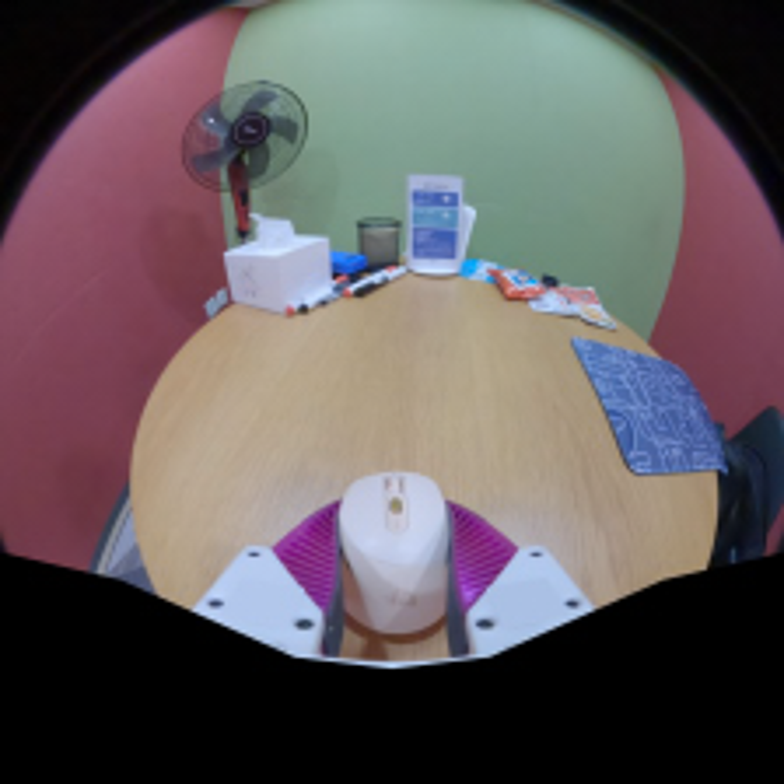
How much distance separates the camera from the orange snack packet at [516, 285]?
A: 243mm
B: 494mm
B
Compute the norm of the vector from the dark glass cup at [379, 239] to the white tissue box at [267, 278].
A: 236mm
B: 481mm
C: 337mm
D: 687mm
A
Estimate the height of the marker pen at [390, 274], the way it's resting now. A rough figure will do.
15mm.
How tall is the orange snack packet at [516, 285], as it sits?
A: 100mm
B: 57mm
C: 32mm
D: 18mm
C
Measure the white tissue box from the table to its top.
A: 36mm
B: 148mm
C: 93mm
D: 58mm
C
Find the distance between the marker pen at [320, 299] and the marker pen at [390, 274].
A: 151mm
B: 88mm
A
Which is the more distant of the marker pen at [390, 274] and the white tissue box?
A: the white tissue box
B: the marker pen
B
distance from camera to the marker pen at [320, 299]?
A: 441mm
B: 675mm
A
